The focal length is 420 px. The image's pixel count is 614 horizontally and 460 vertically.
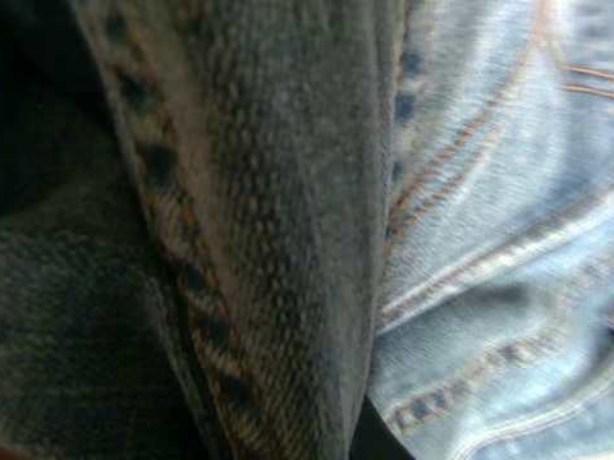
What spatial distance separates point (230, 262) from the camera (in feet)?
0.198

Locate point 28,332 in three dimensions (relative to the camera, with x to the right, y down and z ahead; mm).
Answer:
(-40, 15, 58)

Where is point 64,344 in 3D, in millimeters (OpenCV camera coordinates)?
(-36, 17, 59)

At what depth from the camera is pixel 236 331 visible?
0.061 meters

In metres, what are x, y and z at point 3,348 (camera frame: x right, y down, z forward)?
(-0.044, 0.017, 0.057)

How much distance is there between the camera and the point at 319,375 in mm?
64

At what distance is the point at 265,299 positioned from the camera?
0.201ft

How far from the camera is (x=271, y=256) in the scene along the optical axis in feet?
0.197

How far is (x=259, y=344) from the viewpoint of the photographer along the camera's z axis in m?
0.061

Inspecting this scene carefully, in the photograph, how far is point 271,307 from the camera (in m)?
0.061

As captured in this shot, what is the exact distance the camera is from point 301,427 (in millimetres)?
63

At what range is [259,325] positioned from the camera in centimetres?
6.1
